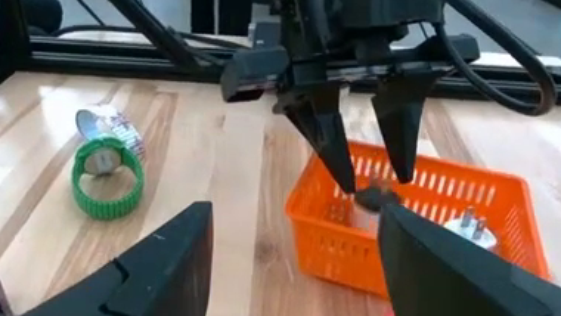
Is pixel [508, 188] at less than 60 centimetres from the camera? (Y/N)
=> Y.
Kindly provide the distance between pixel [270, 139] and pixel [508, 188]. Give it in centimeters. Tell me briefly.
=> 22.3 centimetres
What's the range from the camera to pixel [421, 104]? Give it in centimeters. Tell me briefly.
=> Looks like 33.1 centimetres.
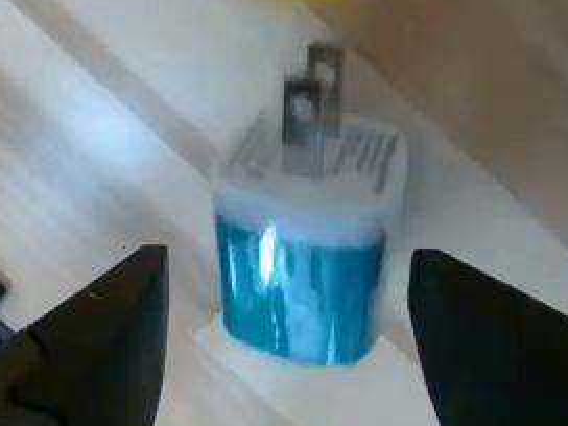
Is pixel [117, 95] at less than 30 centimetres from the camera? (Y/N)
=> Y.
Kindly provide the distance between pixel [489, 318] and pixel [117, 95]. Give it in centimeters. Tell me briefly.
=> 8.4 centimetres
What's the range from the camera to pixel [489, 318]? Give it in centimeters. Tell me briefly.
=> Looks like 8.2 centimetres.
